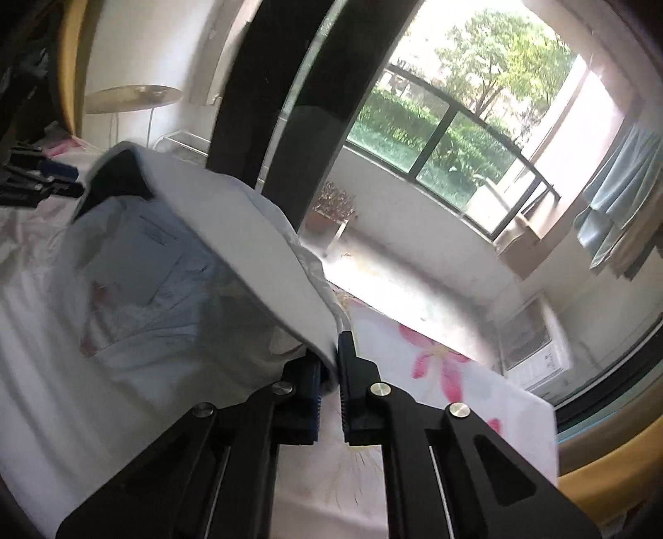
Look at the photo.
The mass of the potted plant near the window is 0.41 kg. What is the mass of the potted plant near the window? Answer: 0.41 kg
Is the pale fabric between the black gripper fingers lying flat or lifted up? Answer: Lifted up
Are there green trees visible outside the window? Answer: Yes, green trees can be seen outside.
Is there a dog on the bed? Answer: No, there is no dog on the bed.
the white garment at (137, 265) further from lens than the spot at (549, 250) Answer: no
